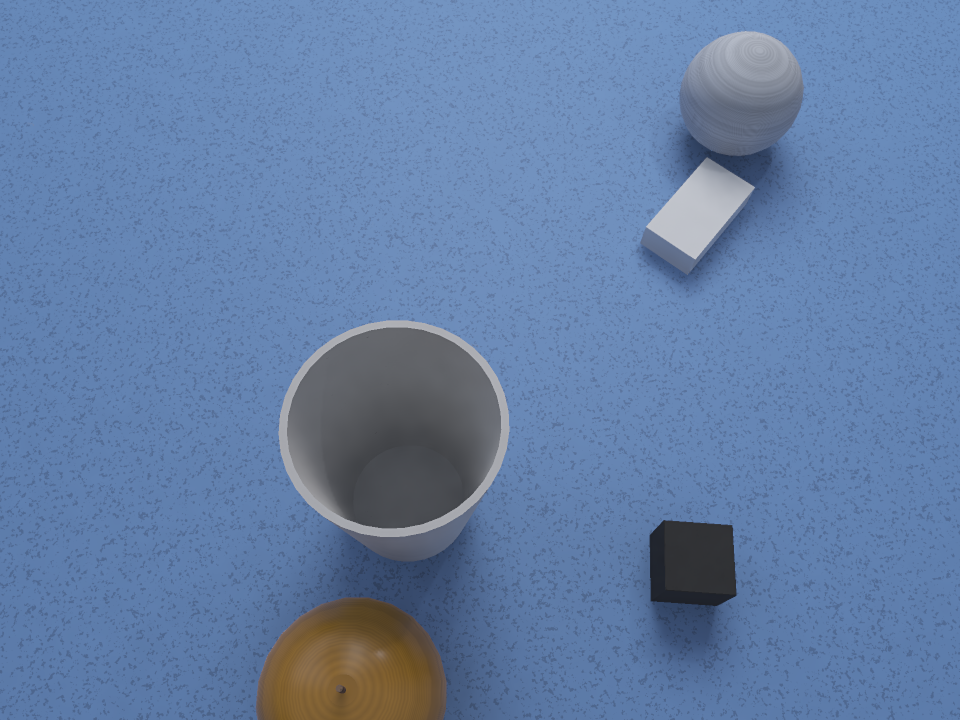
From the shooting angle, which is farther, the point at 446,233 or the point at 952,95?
the point at 952,95

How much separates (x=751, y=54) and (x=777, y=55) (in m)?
0.014

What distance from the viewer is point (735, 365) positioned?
445 mm

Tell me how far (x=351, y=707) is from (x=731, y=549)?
17.6 cm

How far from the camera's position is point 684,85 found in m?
0.472

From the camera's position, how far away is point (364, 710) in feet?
1.011

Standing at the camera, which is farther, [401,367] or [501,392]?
[401,367]

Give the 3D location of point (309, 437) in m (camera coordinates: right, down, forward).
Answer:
(-0.068, 0.031, 0.337)

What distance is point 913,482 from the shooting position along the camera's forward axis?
42.1 centimetres

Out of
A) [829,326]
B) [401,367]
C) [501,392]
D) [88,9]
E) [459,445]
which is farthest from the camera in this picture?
[88,9]

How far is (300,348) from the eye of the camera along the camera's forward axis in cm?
44.2

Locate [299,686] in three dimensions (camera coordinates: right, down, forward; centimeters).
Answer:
(-6.6, 12.0, 31.2)

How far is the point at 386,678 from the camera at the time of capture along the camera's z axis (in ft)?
1.030

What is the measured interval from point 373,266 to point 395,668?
0.223 metres

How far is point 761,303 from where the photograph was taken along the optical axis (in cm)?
46.1

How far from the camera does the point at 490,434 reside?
0.336m

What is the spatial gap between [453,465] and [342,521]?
123mm

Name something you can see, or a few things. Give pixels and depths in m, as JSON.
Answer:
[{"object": "ball", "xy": [741, 93], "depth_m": 0.446}, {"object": "cube", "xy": [692, 563], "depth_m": 0.371}]
